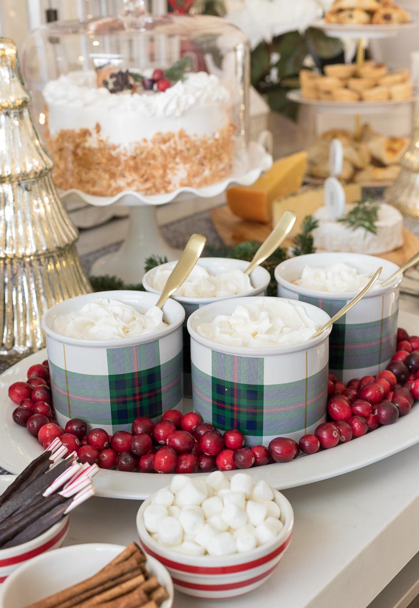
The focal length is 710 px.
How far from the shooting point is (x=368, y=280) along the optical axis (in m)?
0.70

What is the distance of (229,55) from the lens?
113 cm

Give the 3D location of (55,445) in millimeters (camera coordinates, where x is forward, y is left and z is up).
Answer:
(514, 111, -102)

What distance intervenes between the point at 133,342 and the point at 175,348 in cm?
5

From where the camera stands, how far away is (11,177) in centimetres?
76

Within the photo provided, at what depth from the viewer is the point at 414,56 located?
1.93 metres

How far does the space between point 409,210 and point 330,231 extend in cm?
22

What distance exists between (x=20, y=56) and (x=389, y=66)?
8.71 ft

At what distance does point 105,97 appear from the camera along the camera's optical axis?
0.97 meters

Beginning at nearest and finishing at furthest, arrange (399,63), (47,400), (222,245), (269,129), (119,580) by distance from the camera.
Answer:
(119,580) < (47,400) < (222,245) < (269,129) < (399,63)

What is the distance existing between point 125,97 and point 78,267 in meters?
0.26

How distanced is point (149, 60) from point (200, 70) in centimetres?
8

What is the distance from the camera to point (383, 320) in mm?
661

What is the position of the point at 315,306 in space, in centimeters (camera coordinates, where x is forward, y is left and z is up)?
(64, -9, 0)

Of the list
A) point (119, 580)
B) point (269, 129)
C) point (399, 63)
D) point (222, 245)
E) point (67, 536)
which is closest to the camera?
point (119, 580)

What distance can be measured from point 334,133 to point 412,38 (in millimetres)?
1893

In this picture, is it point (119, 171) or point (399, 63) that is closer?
point (119, 171)

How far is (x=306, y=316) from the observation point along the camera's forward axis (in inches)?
23.6

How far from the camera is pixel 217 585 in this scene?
427mm

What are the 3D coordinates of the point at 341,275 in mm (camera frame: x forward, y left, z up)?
(705, -131, 29)

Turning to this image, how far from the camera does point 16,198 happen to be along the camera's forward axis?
0.77 metres

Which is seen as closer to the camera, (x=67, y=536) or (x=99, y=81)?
(x=67, y=536)

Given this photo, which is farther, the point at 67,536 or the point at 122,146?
the point at 122,146
